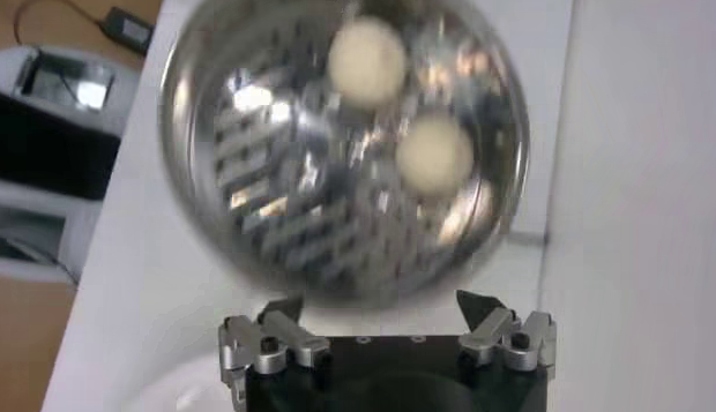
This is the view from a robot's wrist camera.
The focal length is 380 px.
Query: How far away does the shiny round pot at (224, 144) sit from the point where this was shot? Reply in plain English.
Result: The shiny round pot at (224, 144) sits about 34.5 cm away.
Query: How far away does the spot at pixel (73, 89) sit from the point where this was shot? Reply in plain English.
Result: The spot at pixel (73, 89) sits about 99.0 cm away.
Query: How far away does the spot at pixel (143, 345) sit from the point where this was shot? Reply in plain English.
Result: The spot at pixel (143, 345) sits about 44.4 cm away.
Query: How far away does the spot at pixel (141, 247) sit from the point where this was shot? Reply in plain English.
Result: The spot at pixel (141, 247) sits about 45.8 cm away.
